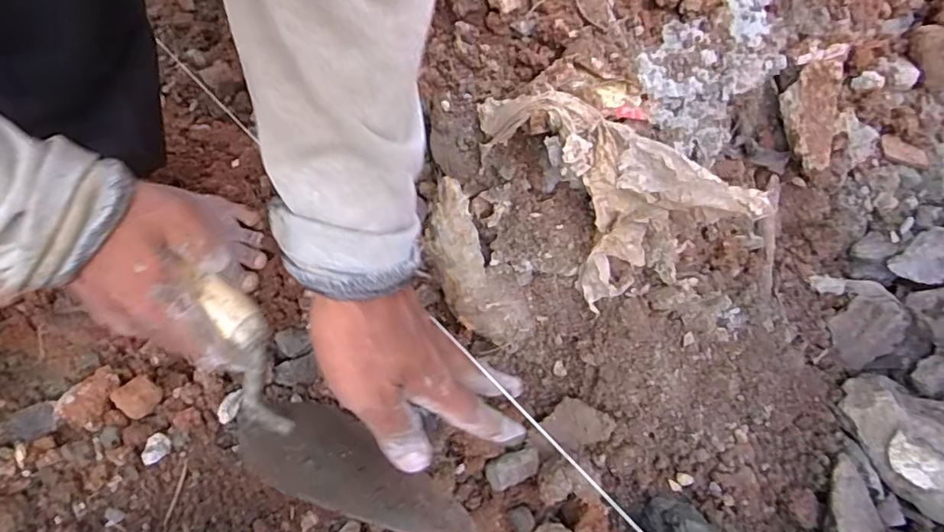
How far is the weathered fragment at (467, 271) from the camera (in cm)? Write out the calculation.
Edge pixels: (438, 178), (530, 336)
Real size ≈ 13.7 cm
Size in the image = √((530 - 438)² + (336 - 178)²) = 183 px
Focal length ≈ 550 px
Depth = focal length × real size / size in the image = 550 × 13.7 / 183 = 41.2 cm
